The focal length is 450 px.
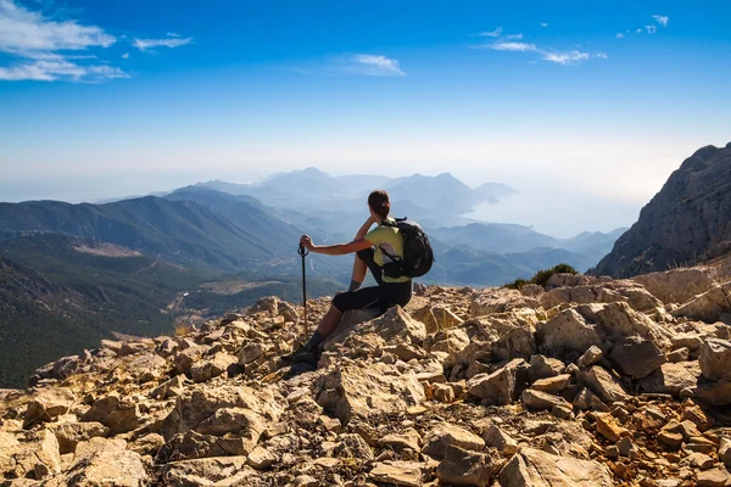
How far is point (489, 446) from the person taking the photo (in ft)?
14.2

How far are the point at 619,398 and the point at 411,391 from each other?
2.45 m

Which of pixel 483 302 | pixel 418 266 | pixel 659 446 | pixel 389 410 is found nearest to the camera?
pixel 659 446

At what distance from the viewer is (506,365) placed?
19.9 ft

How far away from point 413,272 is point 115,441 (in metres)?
5.95

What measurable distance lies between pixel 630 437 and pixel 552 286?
1312cm

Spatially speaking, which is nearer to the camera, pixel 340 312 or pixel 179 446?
pixel 179 446

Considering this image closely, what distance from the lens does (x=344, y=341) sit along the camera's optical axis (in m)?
8.48

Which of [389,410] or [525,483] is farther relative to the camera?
[389,410]

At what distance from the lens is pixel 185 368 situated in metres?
10.2

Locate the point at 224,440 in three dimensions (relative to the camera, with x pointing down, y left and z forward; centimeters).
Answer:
(201, 144, 462)

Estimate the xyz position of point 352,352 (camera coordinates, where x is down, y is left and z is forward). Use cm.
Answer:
(188, 22, 780)

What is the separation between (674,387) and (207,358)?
8.69 metres

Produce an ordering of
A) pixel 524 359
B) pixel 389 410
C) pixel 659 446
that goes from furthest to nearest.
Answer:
pixel 524 359, pixel 389 410, pixel 659 446

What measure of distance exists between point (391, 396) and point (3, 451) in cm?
478

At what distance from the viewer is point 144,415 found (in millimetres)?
6910

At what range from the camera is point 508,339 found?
22.9 feet

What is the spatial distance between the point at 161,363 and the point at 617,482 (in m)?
10.3

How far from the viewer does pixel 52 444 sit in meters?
5.67

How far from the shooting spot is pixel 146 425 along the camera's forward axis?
635 centimetres

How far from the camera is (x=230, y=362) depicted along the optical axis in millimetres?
9828

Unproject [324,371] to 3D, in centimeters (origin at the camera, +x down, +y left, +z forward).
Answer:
(201, 64, 706)
